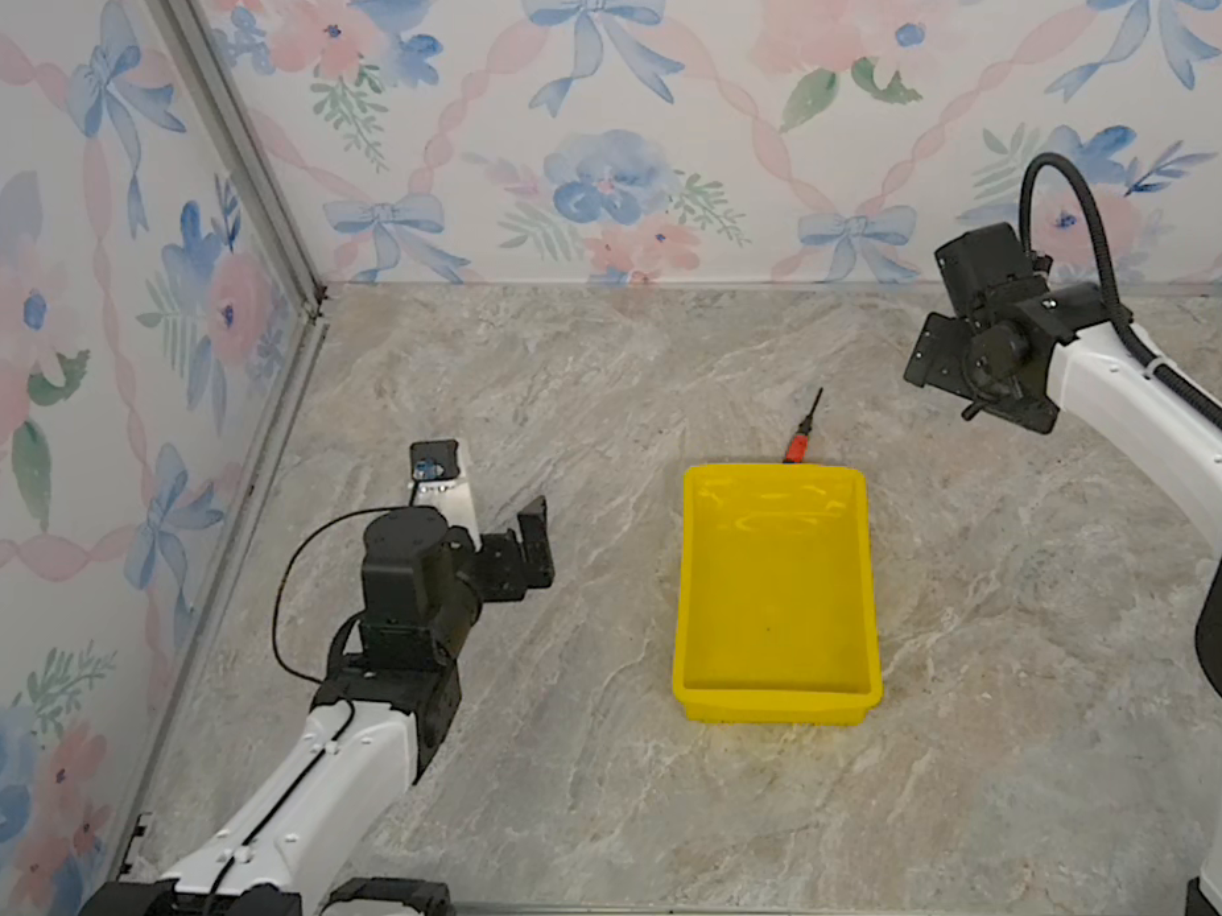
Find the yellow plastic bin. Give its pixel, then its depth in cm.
(776, 611), 95.5 cm
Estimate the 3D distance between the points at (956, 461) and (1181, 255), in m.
0.433
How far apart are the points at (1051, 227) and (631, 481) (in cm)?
59.2
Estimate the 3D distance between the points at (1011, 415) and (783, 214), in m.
0.438
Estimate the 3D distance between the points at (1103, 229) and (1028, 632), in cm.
43.8
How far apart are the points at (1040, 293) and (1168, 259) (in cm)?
58.2
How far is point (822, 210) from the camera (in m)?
1.175
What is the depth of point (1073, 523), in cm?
102.0
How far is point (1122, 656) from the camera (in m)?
0.930
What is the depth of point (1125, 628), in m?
0.947
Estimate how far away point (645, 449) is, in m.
1.078
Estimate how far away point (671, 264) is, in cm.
123.5
